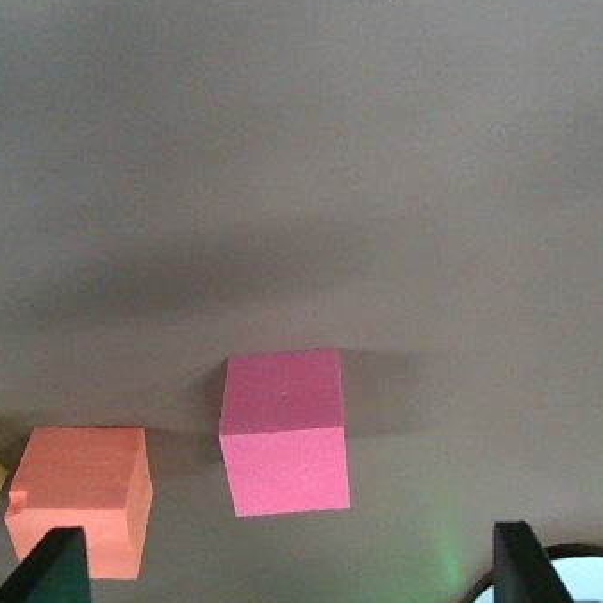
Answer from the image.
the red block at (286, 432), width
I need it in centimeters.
5.9 centimeters
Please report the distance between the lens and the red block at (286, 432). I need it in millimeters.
327 millimeters
